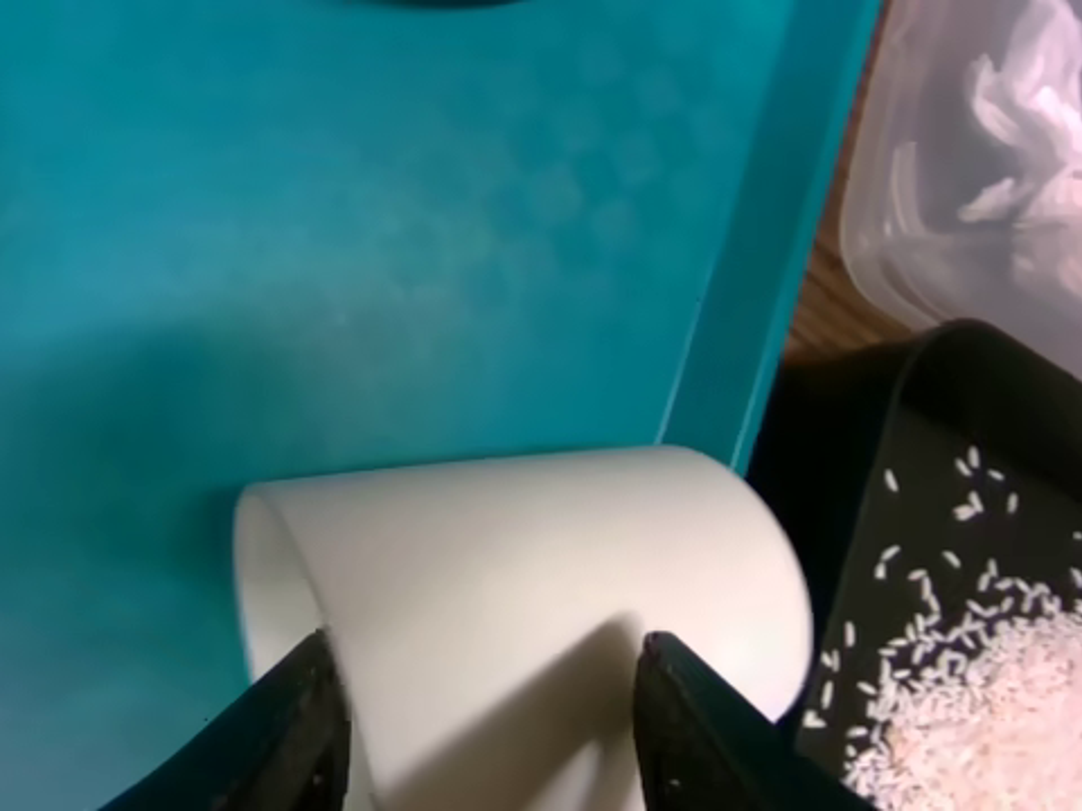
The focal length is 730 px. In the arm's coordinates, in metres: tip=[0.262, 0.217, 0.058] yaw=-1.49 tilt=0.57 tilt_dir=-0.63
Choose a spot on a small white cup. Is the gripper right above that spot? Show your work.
Small white cup: at (521, 562)
Spot straight below the gripper: (488, 671)
Gap right in the picture ≈ 0.005 m
Gap up in the picture ≈ 0.014 m
Picture right, in the arm's axes = (cos(yaw), sin(yaw)) = (cos(-1.49), sin(-1.49)) = (0.081, -0.997)
Picture up, in the arm's axes = (-sin(yaw), cos(yaw)) = (0.997, 0.081)
Move = gap right * picture right + gap up * picture up = 0.005 * (0.081, -0.997) + 0.014 * (0.997, 0.081) = (0.014, -0.004) m
Target = tip + move = (0.262, 0.217) + (0.014, -0.004) = (0.276, 0.213) m
Length of the move = sqrt(0.014^2 + (-0.004)^2) = 0.015 m
Lined up (within 0.02 m)? 0.015 < 0.02, so yes
